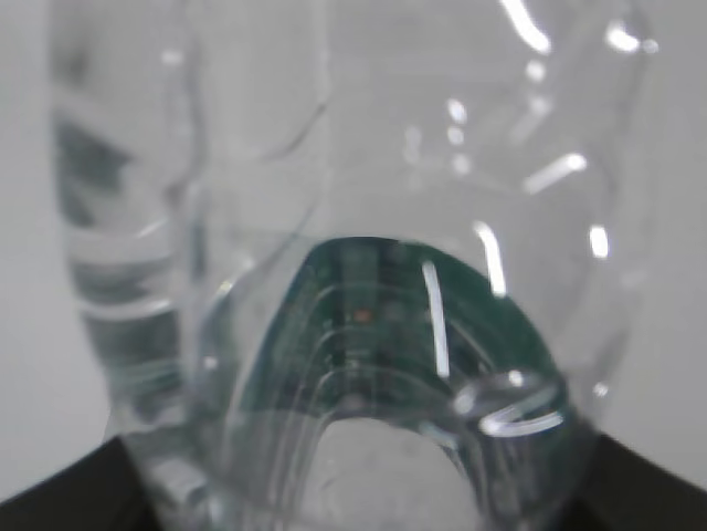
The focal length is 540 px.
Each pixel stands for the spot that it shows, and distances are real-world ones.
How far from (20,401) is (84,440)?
0.09 m

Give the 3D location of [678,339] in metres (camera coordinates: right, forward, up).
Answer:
(0.170, 0.288, -0.049)

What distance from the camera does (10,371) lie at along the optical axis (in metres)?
0.31

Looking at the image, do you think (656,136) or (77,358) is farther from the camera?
(77,358)

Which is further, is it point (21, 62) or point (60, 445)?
point (60, 445)

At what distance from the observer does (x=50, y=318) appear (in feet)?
1.12

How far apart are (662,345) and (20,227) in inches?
14.01

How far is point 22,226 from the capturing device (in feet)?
1.02

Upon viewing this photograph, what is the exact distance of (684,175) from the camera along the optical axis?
0.29 metres

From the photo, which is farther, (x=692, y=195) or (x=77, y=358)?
(x=77, y=358)

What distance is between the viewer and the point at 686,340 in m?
0.29

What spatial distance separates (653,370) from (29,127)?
365mm

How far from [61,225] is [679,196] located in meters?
0.36

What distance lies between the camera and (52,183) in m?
0.33

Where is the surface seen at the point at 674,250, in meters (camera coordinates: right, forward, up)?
(0.169, 0.290, -0.003)

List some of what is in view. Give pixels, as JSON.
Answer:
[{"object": "clear ribbed bottle", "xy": [331, 166]}]

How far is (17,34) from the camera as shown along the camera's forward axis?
0.29m

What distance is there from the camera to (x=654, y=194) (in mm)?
290
